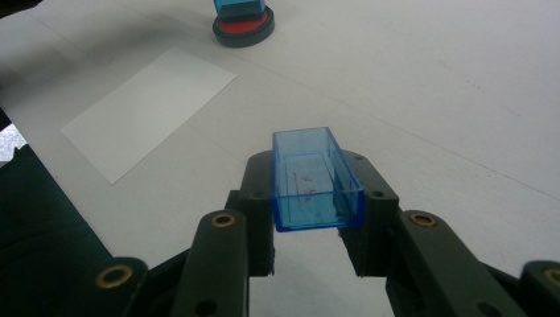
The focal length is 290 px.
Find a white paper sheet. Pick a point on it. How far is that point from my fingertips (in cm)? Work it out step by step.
Where the fingertips would meet: pixel (302, 174), depth: about 11.2 cm
White paper sheet: pixel (119, 130), depth: about 26.2 cm
Forward = object depth - fingertip depth = 26.2 - 11.2 = 15.0 cm
Right of the fingertips: about -15.6 cm
Down from the fingertips: about -3.2 cm
Straight-line distance = sqrt(forward^2 + right^2 + down^2) = sqrt(15.0^2 + (-15.6)^2 + (-3.2)^2) = 21.9 cm
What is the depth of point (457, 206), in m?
0.17
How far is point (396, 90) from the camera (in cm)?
23.7
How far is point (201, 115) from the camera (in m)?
0.26
